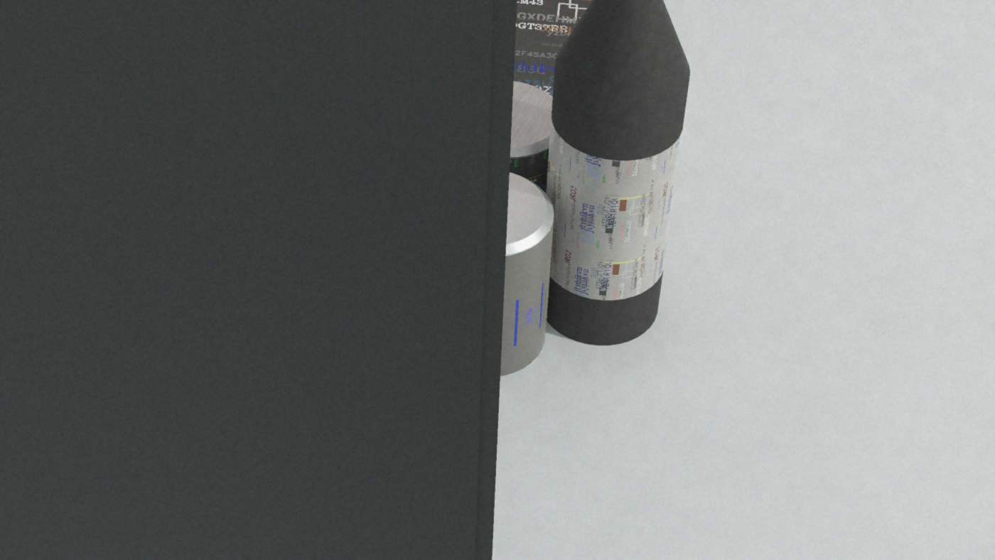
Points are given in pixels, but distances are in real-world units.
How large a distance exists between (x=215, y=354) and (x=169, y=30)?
111 mm

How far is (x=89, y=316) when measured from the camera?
45.2 cm

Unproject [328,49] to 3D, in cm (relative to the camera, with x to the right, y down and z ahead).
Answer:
(-4.0, -5.5, 39.3)

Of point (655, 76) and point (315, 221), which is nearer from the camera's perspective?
point (315, 221)

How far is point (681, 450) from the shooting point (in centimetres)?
97.2

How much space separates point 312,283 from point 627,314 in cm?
58.4

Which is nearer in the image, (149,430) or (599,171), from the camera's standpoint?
(149,430)

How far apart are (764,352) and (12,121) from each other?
69.3 cm

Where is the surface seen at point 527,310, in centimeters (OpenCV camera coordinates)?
(1.8, 1.8, 97.4)

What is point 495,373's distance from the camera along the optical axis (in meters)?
0.479

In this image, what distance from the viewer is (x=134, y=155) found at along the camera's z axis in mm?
414

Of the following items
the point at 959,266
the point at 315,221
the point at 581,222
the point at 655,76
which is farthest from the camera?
the point at 959,266

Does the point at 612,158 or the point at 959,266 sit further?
the point at 959,266

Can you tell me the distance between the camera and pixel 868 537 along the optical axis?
0.930 metres

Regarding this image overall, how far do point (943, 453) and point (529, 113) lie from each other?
321 mm

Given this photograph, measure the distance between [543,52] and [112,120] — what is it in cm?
81.8

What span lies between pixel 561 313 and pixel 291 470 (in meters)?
0.535

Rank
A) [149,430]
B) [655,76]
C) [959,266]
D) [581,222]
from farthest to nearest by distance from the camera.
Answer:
[959,266]
[581,222]
[655,76]
[149,430]

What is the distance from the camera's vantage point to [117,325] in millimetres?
455

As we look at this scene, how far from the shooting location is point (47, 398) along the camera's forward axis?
475 mm

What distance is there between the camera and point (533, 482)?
3.122 feet

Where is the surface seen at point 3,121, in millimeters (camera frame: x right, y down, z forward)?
(-121, -39, 405)

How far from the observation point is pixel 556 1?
4.103 feet
